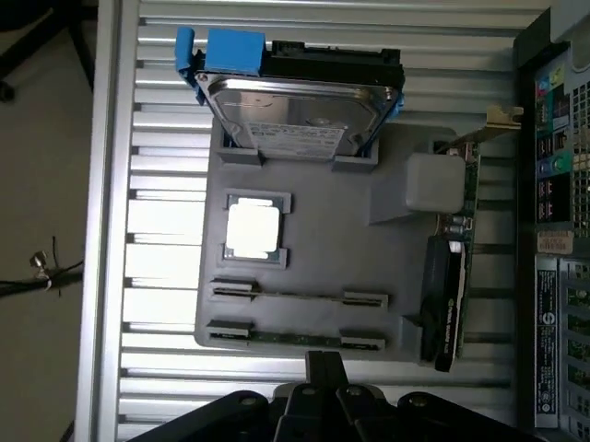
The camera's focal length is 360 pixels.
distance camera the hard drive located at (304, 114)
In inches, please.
approx. 8.0 in

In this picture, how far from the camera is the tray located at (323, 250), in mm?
approx. 315 mm

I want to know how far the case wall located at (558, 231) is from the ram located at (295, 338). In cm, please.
approx. 22.5 cm

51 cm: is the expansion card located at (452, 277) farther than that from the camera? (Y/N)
N

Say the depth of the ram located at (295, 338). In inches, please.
approx. 11.9 in

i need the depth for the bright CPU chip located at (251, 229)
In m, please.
approx. 0.303 m

